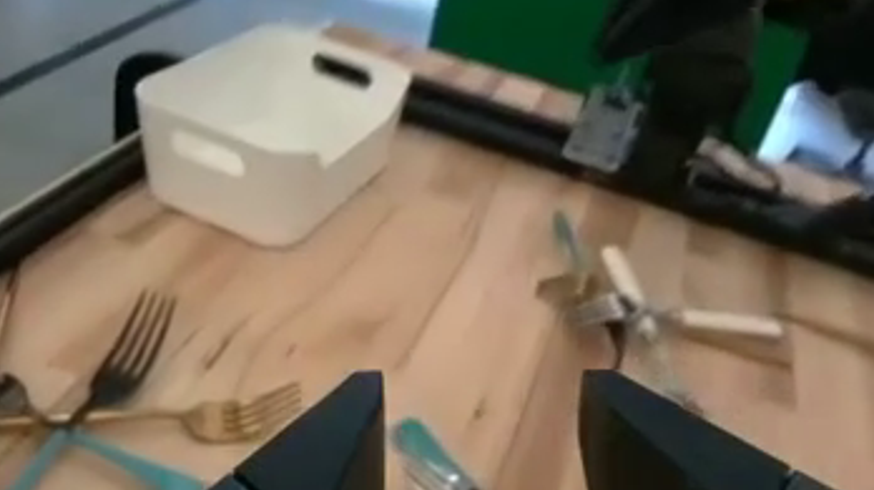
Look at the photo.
### How far in the gripper's pointing direction does the fork at column 119, row 375 lie beyond the fingertips?
1. 92 millimetres 2. 300 millimetres 3. 51 millimetres 4. 166 millimetres
2.

### How far left or right should I steer the arm to line up with the fork at column 119, row 375?
1. right 170 millimetres 2. left 170 millimetres
2.

